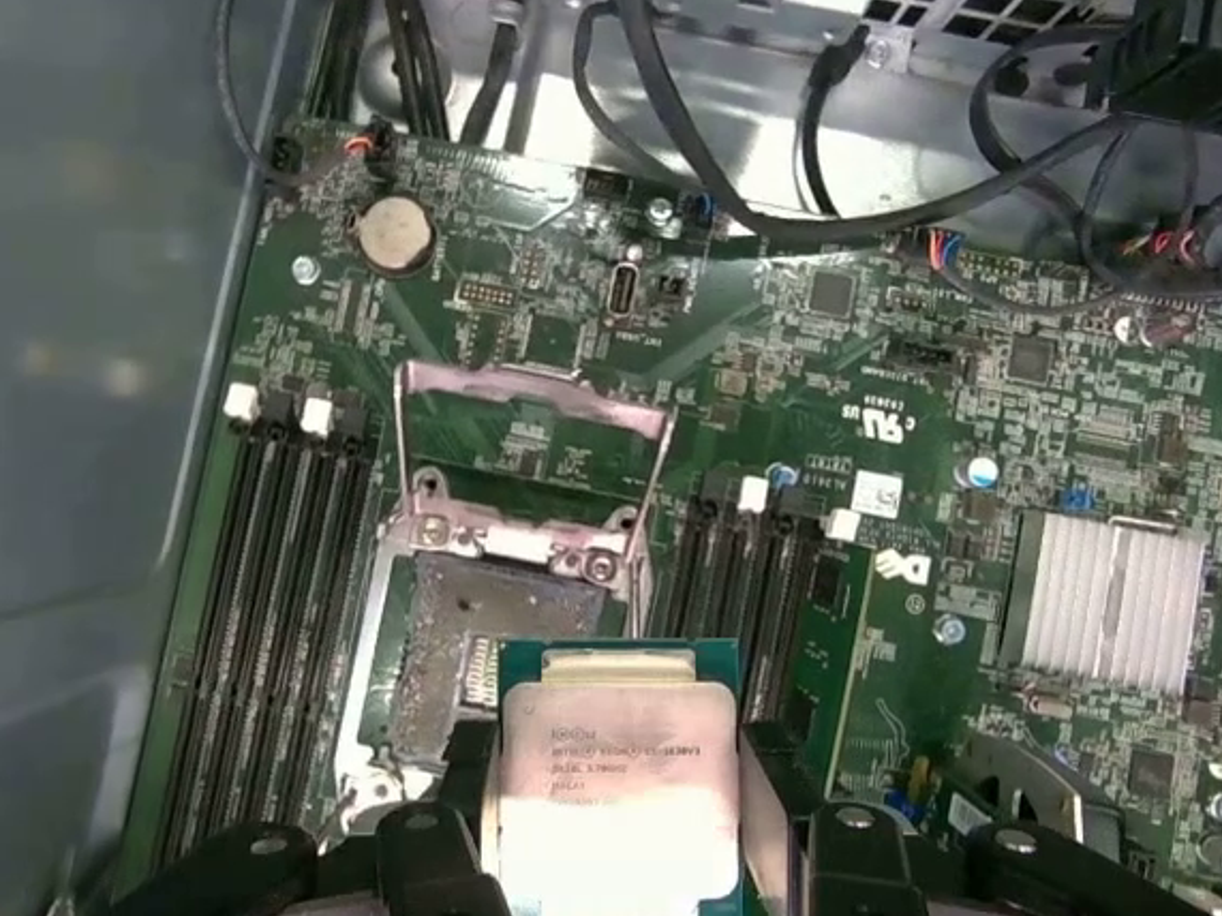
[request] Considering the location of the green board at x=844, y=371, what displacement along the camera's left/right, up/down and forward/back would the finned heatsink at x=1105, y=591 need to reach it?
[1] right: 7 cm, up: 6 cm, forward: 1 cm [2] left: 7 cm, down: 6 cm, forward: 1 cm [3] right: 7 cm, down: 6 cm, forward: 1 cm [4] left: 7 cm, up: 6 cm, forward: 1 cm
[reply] [4] left: 7 cm, up: 6 cm, forward: 1 cm
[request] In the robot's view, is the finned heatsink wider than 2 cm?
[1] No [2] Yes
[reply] [2] Yes
